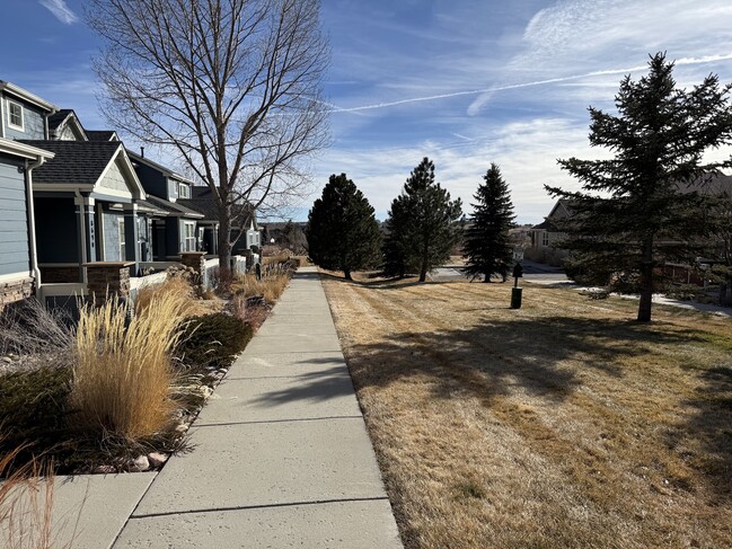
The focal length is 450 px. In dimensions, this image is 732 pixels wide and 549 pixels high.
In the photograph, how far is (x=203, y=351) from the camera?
6.65 metres

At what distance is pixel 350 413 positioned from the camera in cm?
481

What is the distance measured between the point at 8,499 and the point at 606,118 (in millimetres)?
11755

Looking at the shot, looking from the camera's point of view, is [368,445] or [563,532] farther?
[368,445]

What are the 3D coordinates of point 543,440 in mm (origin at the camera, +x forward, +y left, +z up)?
(4123, -1628, -1526)

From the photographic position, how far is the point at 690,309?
1401 cm

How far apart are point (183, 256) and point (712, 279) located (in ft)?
46.2

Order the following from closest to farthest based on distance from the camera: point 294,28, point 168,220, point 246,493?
1. point 246,493
2. point 294,28
3. point 168,220

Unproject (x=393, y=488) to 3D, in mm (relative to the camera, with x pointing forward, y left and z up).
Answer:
(3286, -198, -1571)

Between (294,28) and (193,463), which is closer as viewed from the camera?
(193,463)

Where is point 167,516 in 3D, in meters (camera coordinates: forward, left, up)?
(2.99, 1.32, -1.62)

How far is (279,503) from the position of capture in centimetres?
313

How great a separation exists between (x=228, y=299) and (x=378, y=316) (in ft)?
16.7

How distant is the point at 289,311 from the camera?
1199 cm

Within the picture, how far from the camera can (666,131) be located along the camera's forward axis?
9649 mm

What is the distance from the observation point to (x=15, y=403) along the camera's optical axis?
395 centimetres

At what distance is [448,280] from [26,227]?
24298mm

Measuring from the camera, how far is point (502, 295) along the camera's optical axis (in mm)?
17462

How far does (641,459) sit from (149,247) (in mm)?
20041

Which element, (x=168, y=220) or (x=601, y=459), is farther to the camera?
(x=168, y=220)

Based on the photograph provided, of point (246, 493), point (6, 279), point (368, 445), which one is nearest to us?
point (246, 493)

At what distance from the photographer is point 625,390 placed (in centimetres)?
564

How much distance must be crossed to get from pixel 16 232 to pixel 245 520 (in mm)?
9438
